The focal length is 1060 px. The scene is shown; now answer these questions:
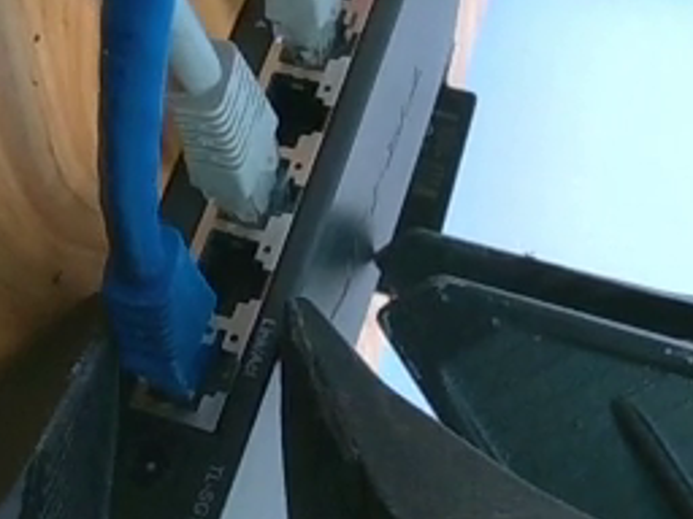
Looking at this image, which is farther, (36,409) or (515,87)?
(515,87)

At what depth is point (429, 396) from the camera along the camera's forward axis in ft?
0.537

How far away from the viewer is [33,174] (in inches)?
4.51

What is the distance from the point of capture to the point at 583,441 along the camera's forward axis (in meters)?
0.162

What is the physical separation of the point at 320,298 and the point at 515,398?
0.034 metres

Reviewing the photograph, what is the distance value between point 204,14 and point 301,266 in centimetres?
4.0

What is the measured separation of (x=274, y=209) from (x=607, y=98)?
25.81 inches

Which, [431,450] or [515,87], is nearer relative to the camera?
[431,450]

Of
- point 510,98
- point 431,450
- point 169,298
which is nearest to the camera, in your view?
point 431,450

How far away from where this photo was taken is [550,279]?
0.791 feet

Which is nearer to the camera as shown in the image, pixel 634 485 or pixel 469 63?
pixel 634 485

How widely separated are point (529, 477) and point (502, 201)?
0.611 m

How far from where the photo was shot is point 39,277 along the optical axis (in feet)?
0.409

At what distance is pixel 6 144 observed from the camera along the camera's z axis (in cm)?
10.6

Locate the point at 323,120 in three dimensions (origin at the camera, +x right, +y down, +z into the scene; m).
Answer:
(-0.004, -0.022, 0.165)

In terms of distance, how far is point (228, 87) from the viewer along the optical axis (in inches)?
5.06

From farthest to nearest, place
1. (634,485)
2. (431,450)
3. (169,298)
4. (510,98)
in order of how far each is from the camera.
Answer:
1. (510,98)
2. (634,485)
3. (169,298)
4. (431,450)

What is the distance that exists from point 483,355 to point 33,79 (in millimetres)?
83

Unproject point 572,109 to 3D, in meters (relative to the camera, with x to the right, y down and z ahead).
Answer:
(0.159, -0.108, 0.774)

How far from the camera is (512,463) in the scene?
16.2 cm

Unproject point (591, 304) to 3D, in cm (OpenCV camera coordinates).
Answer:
(5.3, 0.9, 24.3)

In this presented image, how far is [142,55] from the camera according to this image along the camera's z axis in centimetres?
8.4

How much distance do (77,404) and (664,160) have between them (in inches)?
27.81
